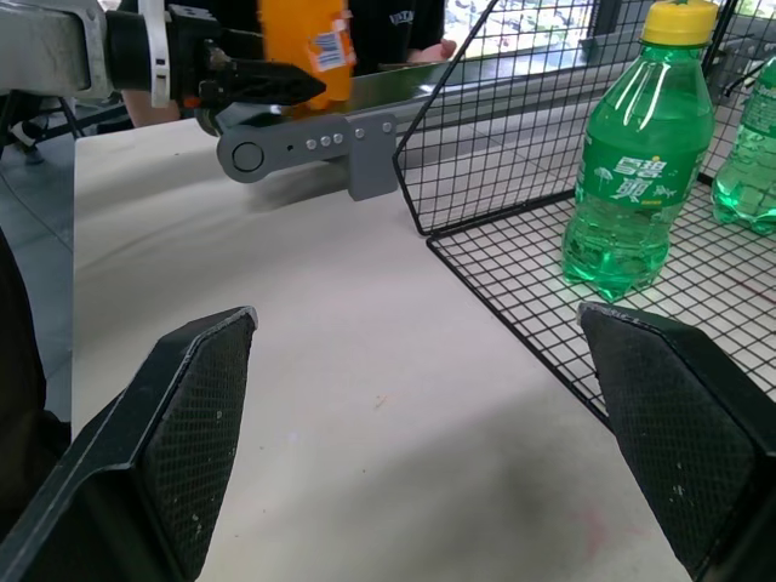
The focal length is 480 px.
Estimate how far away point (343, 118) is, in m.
0.366
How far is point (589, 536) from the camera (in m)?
0.187
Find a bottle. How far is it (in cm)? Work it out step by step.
Position in the image: (650, 127)
Edge pixels: (588, 124), (699, 166)
Size in the image = sqrt((699 - 588)^2 + (166 - 124)^2) = 119 px
True size ≈ 6.0 cm
Depth = focal length * true size / size in the image = 480 * 6.0 / 119 = 24.2 cm
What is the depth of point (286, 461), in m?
0.214
